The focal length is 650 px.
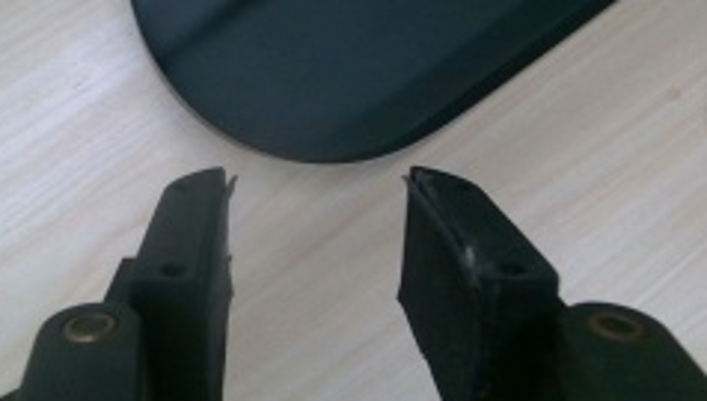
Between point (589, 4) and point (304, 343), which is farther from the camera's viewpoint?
point (589, 4)

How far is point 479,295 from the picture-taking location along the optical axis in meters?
0.079

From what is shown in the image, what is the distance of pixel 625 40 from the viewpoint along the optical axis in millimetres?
306

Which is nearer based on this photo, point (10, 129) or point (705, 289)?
point (10, 129)

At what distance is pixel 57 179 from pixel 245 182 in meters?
0.075

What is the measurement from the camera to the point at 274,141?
0.265 m

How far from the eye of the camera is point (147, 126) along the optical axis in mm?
250

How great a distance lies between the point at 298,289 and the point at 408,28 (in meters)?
0.120

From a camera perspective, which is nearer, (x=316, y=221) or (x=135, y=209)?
(x=135, y=209)

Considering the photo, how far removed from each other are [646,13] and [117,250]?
10.00 inches

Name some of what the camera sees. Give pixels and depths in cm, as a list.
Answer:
- tray (325,129): 27.0 cm

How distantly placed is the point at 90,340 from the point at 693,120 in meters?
0.313

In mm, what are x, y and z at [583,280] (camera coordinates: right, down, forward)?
(100, 35, 305)

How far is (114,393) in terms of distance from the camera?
0.059m

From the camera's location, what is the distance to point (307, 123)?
0.880 ft

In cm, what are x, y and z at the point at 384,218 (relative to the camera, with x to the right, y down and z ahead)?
(1.2, 0.7, 27.9)

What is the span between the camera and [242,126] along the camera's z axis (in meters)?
0.261

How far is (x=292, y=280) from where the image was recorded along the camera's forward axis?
0.884 ft
